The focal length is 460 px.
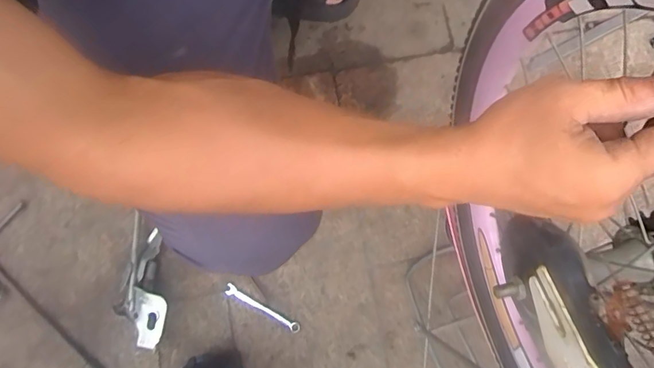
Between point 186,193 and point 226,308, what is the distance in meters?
0.396

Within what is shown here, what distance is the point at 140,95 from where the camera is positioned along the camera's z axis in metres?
0.256

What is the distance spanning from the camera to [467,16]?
0.685 m

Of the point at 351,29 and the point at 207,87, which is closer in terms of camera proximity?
the point at 207,87

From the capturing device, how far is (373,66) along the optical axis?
0.671 meters

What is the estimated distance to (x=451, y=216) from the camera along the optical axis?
555 mm

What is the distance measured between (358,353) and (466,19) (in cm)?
50.8

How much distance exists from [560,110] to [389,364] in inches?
18.04

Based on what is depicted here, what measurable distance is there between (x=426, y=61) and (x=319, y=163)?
19.00 inches

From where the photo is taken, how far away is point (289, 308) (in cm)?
60.7

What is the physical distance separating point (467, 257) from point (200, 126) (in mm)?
394

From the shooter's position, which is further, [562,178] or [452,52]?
[452,52]

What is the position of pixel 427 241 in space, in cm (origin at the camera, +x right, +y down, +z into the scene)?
(13.7, 7.8, 62.6)

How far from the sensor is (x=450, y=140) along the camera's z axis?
0.246 metres

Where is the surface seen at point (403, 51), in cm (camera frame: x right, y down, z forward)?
(11.3, -19.7, 67.9)

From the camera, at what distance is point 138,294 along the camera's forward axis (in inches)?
22.52

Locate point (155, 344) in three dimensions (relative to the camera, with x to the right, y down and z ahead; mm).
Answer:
(-215, 201, 572)

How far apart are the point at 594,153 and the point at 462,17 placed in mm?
527

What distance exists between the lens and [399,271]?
61.9cm

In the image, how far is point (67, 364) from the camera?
0.574 meters

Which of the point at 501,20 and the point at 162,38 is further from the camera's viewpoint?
the point at 501,20

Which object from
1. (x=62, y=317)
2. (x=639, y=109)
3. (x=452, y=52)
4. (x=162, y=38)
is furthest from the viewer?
(x=452, y=52)

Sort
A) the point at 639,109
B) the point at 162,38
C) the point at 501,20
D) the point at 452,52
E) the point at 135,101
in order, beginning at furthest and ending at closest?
1. the point at 452,52
2. the point at 501,20
3. the point at 162,38
4. the point at 135,101
5. the point at 639,109
